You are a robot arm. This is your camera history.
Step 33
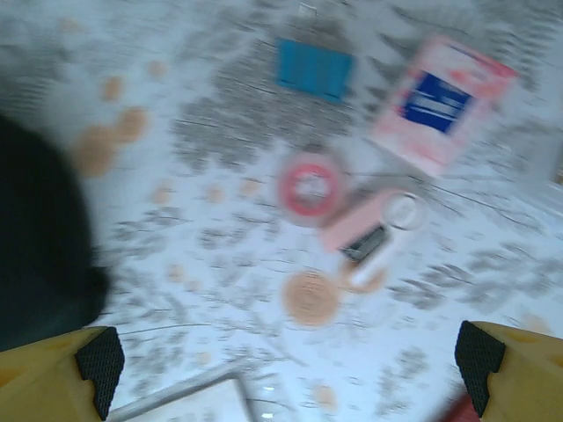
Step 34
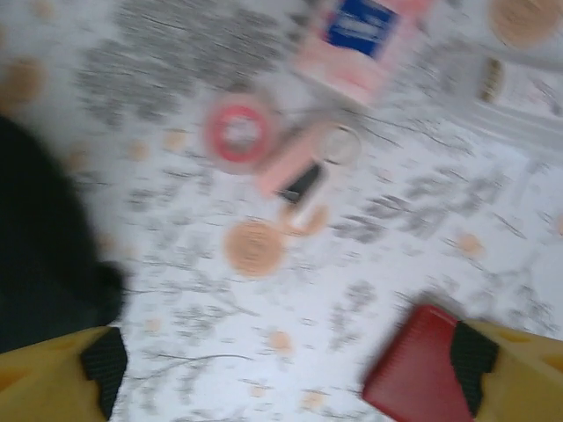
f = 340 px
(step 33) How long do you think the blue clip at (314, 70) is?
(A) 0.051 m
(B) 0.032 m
(A)
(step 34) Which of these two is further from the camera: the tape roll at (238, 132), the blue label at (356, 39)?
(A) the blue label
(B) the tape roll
(B)
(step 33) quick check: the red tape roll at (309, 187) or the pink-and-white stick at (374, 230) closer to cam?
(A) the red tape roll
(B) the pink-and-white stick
(B)
